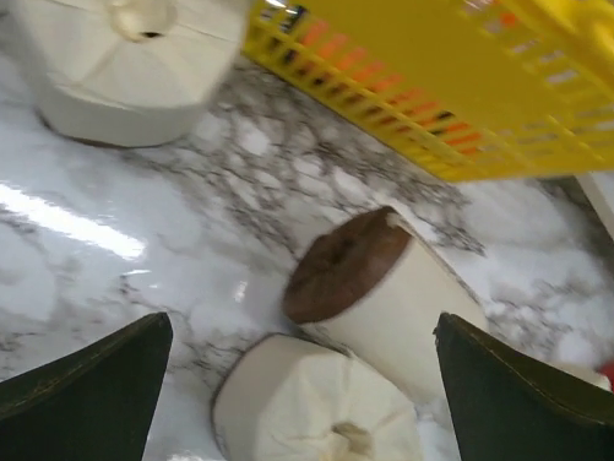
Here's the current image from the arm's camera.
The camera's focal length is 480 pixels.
In standard image coordinates, is the x value of the yellow basket seen at column 488, row 71 greater than half the image width?
1: yes
2: no
Answer: 1
Would shoving the yellow basket seen at column 488, row 71 rightward bring it closer to the middle of the picture?
1: yes
2: no
Answer: 2
